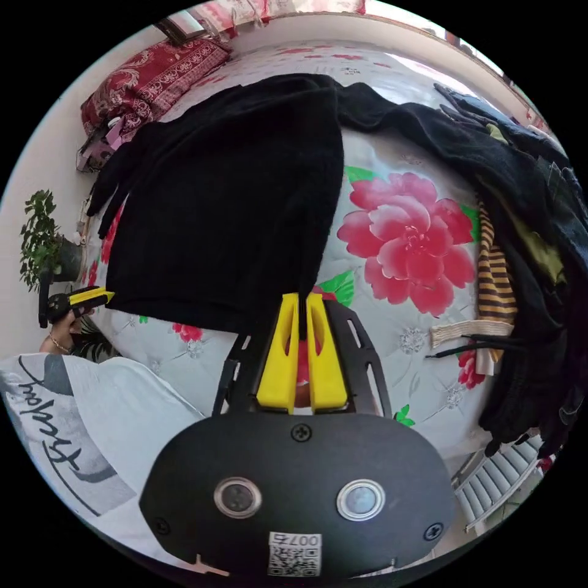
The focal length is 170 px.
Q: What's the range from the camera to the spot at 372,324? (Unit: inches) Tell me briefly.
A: Roughly 7.3 inches from the viewpoint.
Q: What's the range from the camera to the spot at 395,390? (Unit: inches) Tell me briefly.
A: Roughly 6.9 inches from the viewpoint.
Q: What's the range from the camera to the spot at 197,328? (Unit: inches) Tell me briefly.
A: Roughly 9.1 inches from the viewpoint.
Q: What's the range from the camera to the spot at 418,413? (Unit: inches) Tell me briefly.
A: Roughly 6.4 inches from the viewpoint.
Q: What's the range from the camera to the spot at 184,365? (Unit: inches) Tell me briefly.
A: Roughly 9.2 inches from the viewpoint.
